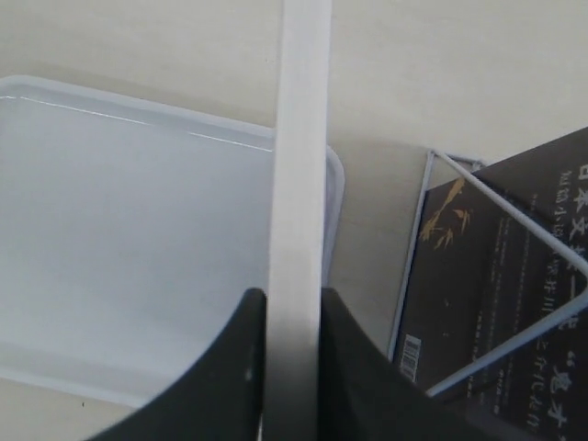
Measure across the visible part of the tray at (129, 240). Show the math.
Actual size ≈ 20.4 cm
Edge pixels: (122, 403), (137, 99)
Apparent size = √((137 - 122)² + (403 - 99)²) = 304 px
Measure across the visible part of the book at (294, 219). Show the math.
Actual size ≈ 1.1 cm
Edge pixels: (271, 219), (323, 221)
Apparent size = √((323 - 271)² + (221 - 219)²) = 52 px
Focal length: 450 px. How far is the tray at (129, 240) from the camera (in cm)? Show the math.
Distance = focal length · actual size / apparent size = 450 · 20.4 / 304 = 30.2 cm
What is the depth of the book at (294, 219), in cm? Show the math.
Distance = focal length · actual size / apparent size = 450 · 1.1 / 52 = 9.5 cm
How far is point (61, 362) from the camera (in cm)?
29.5
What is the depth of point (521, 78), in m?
0.345
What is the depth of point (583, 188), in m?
0.166
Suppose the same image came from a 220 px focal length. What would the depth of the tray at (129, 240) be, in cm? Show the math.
Distance = focal length · actual size / apparent size = 220 · 20.4 / 304 = 14.8 cm
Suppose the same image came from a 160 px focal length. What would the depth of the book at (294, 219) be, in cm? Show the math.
Distance = focal length · actual size / apparent size = 160 · 1.1 / 52 = 3.4 cm
